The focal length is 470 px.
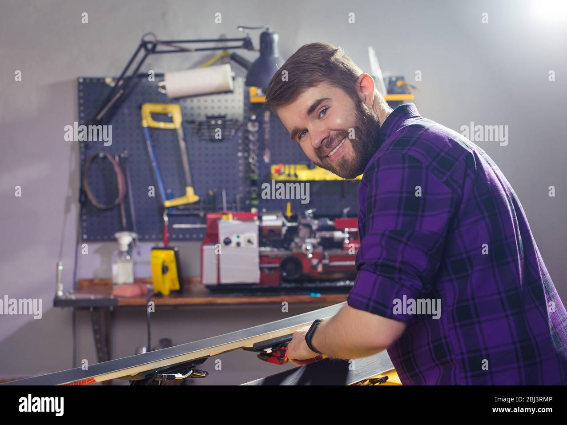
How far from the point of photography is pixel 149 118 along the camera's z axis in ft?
9.70

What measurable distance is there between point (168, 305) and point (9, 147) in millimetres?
1489

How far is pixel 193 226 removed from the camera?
300cm

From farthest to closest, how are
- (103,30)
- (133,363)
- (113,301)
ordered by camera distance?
(103,30) → (113,301) → (133,363)

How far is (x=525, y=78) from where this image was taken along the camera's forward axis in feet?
10.1

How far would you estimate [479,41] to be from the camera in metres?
3.05

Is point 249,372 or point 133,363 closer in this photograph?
point 133,363

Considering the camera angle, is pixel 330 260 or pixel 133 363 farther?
pixel 330 260

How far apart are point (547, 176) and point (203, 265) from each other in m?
2.28

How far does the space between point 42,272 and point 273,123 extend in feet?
5.73

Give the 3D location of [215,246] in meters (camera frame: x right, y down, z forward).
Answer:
(-0.38, 0.18, 2.60)

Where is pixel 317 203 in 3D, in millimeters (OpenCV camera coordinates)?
(219, -55, 3038)

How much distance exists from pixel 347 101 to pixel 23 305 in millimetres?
2814

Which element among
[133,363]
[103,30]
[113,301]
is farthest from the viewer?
[103,30]

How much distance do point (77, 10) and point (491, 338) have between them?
10.3 feet

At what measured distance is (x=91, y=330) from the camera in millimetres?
3021

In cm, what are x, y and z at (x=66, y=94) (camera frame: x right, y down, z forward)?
(-138, -75, 301)

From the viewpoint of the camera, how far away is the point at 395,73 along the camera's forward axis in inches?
120

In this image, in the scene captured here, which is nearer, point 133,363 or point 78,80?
point 133,363

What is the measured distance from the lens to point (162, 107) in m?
2.97

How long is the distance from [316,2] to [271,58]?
0.78 m

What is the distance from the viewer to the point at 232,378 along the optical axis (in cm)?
303

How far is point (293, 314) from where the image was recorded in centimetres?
293
